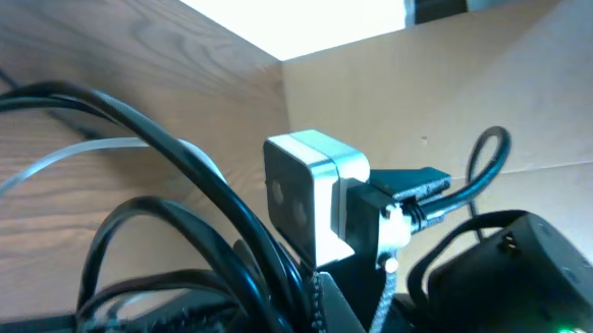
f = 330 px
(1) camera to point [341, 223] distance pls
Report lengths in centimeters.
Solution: 11.7 centimeters
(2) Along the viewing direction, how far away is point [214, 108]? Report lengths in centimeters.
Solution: 62.6 centimeters
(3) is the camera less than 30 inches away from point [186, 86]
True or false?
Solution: true
